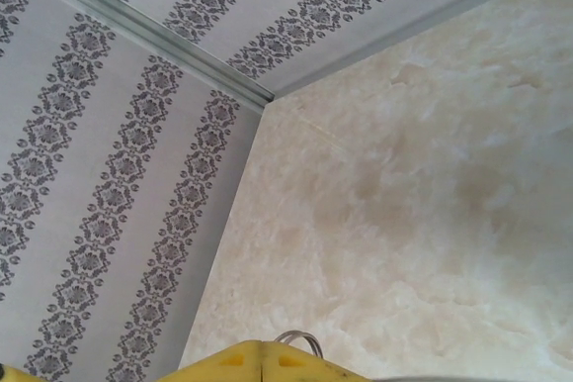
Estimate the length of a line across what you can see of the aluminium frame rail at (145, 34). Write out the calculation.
Real size ≈ 5.2 cm
Edge pixels: (139, 45), (154, 21)
Apparent size = √((154 − 139)² + (45 − 21)²) = 28 px
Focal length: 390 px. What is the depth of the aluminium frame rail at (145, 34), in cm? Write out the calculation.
Distance from the camera = focal length × real size ÷ apparent size = 390 × 5.2 ÷ 28 = 72.4 cm
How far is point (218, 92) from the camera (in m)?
0.800
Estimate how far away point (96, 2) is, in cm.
66.2
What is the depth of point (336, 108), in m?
0.568
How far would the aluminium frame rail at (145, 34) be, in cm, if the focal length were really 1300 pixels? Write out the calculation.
Distance from the camera = focal length × real size ÷ apparent size = 1300 × 5.2 ÷ 28 = 241.4 cm
